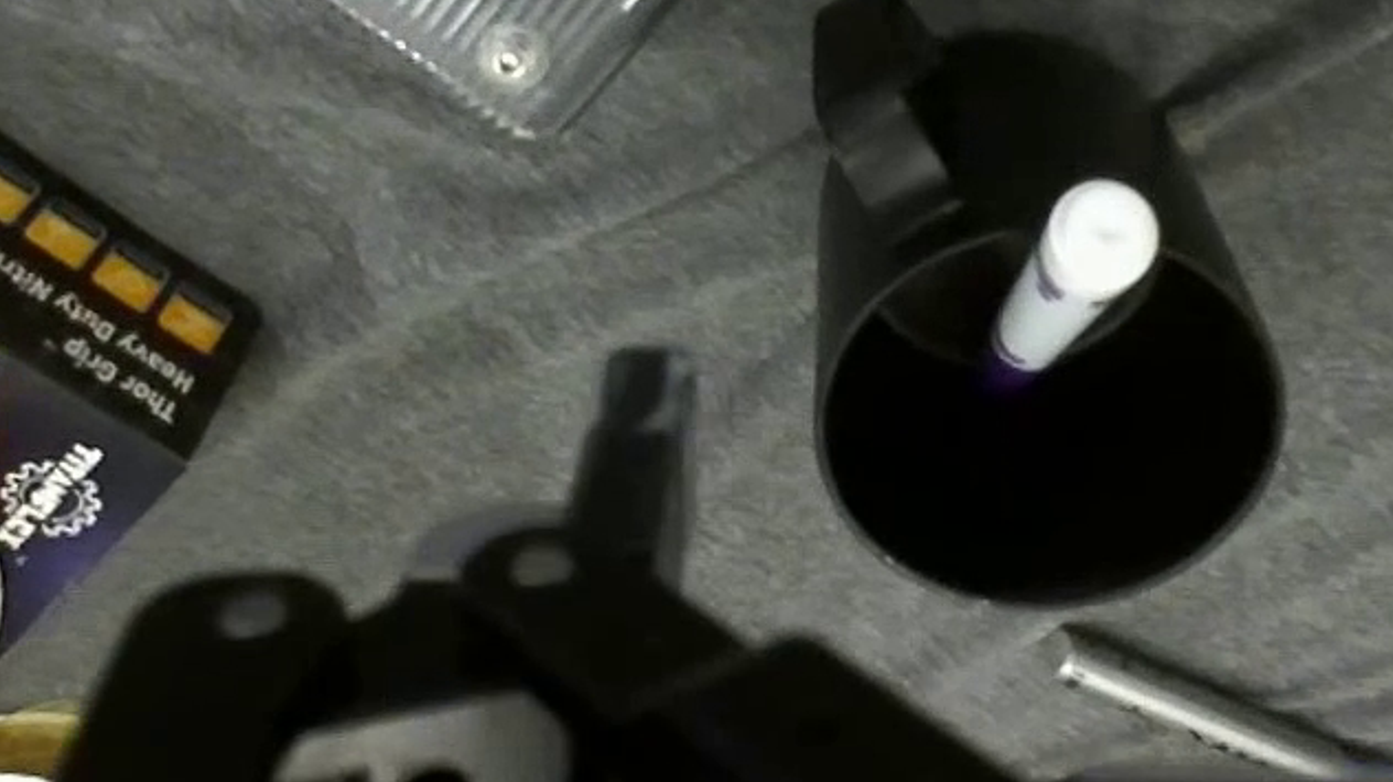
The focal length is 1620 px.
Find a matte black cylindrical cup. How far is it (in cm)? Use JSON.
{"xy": [1059, 113], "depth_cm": 33.4}
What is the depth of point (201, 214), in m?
0.390
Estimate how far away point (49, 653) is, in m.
0.463
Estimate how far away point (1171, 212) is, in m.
0.307
